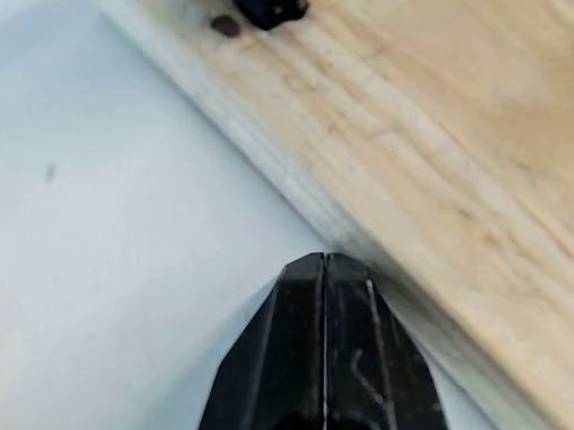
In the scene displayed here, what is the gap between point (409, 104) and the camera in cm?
8.7

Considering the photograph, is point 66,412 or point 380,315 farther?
point 66,412

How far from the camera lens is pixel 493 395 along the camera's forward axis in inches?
2.90

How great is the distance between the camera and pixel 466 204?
0.249ft

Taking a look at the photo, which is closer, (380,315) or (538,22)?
(380,315)

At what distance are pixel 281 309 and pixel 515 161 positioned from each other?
67mm

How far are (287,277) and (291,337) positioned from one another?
0.060ft

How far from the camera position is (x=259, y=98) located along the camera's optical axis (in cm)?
9.0

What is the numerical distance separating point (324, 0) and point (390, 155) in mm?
50

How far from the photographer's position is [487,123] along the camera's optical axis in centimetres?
8.5

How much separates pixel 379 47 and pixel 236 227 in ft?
0.209

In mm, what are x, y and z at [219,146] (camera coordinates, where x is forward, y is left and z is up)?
(113, 21, 22)

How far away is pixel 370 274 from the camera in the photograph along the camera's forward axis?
82 mm

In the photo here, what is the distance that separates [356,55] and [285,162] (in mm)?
35

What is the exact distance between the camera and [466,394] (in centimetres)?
7.9

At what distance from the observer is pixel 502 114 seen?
8.6cm

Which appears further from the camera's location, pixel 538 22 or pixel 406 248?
pixel 538 22

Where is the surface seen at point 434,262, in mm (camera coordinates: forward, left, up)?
(71, -31, -10)

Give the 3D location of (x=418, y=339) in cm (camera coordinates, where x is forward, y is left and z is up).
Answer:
(8.2, -3.3, -3.1)

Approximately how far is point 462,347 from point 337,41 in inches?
3.21

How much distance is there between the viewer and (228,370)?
6.1cm
